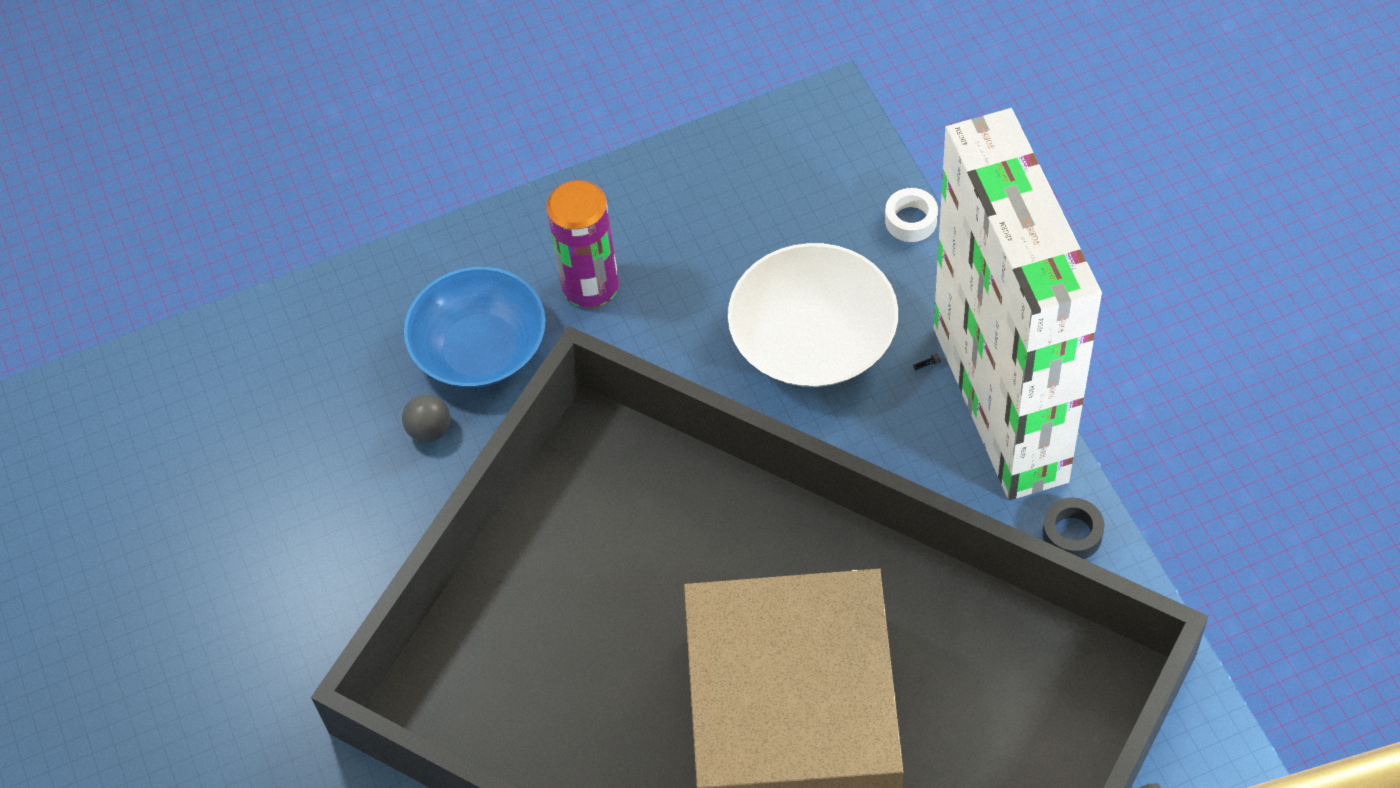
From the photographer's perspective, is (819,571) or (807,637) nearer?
(807,637)

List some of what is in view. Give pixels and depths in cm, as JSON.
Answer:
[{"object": "ball", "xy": [426, 418], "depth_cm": 198.2}, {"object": "box", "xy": [1013, 303], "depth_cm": 174.5}]

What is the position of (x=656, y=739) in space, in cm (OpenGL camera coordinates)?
(-3.6, -28.3, -185.2)

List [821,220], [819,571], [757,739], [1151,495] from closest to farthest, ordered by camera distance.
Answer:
[757,739], [819,571], [821,220], [1151,495]

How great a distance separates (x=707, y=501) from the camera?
77.35 inches

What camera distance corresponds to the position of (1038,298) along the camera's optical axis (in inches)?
67.09

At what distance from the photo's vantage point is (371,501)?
198.7 cm

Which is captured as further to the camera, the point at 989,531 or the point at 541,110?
the point at 541,110

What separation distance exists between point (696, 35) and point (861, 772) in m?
1.838

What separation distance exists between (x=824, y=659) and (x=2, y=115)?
204.5cm

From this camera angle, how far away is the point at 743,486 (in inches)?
77.58

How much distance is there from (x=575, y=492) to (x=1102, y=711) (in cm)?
48.9

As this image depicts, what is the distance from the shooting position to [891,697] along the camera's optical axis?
1.764m

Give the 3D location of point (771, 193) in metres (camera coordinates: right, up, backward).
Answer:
(0.068, 0.190, -2.136)

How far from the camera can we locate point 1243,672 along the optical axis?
2792 mm

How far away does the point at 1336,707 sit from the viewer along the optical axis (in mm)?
2761

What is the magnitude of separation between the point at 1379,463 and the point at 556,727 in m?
1.476

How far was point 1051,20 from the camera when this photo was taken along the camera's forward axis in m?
3.347
